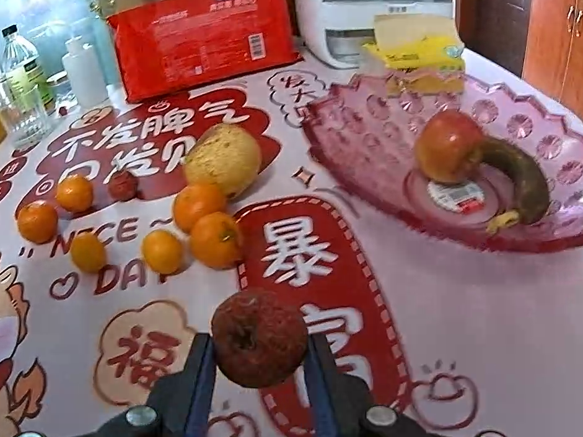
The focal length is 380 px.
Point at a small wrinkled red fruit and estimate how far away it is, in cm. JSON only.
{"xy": [259, 337], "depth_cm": 10.9}
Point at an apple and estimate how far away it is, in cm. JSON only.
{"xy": [447, 154], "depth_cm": 28.3}
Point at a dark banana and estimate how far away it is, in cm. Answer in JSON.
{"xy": [525, 182], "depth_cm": 25.1}
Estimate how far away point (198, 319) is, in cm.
25.5
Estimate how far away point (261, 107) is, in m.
0.478
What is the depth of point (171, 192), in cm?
36.5
